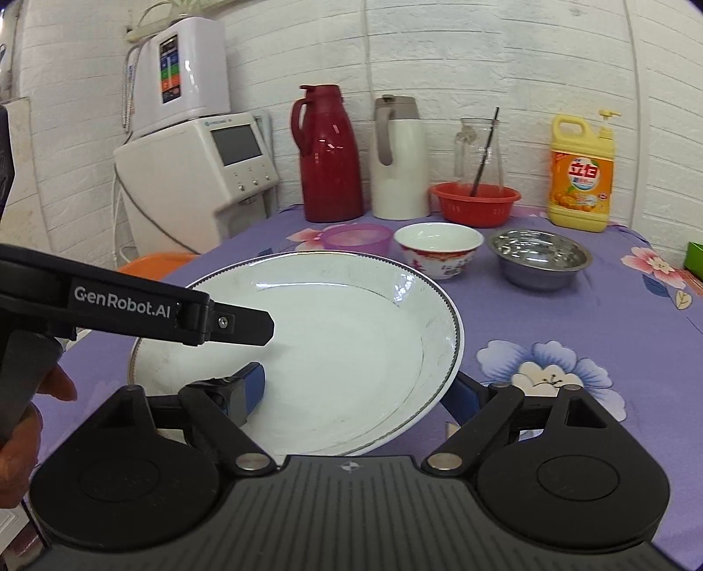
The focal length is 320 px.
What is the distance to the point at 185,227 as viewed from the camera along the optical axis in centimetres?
76.1

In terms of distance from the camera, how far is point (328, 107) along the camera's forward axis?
24.00 inches

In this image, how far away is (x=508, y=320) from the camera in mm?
314

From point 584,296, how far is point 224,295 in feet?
1.293

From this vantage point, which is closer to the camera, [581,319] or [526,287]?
[581,319]

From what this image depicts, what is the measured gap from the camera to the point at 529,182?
655mm

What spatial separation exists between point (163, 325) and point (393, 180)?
0.582 metres

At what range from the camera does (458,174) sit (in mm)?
587

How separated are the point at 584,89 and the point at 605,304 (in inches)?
21.48

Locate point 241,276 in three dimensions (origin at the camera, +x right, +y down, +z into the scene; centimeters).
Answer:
(-7.1, -0.6, 20.2)

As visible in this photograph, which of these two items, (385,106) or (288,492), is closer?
(288,492)

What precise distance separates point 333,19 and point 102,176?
0.828 m

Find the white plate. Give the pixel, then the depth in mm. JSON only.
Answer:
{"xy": [334, 352], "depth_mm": 158}

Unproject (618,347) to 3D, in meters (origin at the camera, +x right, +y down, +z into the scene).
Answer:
(0.267, 0.061, 0.244)

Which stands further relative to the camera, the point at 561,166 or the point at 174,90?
the point at 174,90

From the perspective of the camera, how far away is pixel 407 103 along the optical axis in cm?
57.4

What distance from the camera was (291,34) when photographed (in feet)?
2.178

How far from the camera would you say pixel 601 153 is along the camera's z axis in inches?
18.39

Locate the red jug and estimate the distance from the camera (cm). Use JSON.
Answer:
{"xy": [330, 163], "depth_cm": 64.7}
